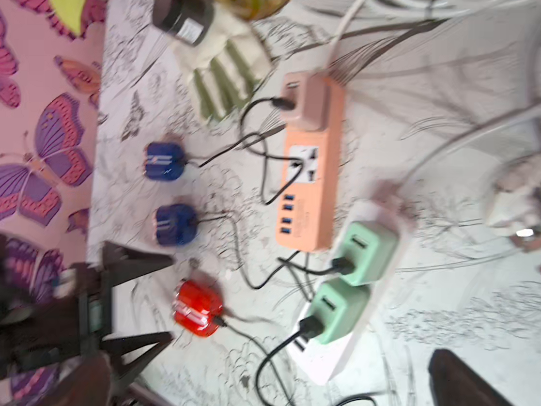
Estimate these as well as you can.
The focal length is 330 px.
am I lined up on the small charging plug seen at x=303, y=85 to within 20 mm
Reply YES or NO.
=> NO.
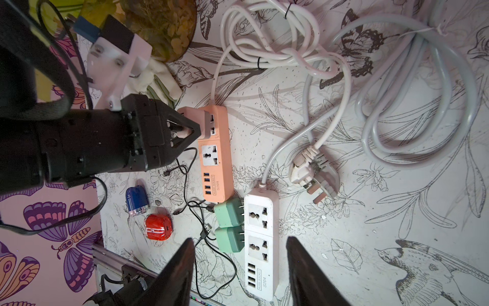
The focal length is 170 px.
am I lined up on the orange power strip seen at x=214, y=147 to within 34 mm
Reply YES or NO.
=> NO.
